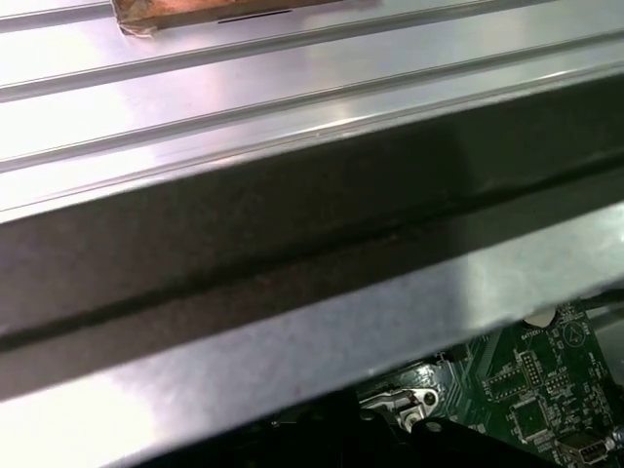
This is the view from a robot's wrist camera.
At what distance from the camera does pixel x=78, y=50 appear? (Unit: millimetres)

About 207mm

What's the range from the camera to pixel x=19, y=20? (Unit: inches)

About 8.1in

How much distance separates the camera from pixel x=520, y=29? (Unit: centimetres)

About 24.9cm

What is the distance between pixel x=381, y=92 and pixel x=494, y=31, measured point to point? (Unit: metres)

About 0.092m

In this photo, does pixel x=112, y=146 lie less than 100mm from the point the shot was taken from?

No

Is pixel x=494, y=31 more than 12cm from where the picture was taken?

Yes

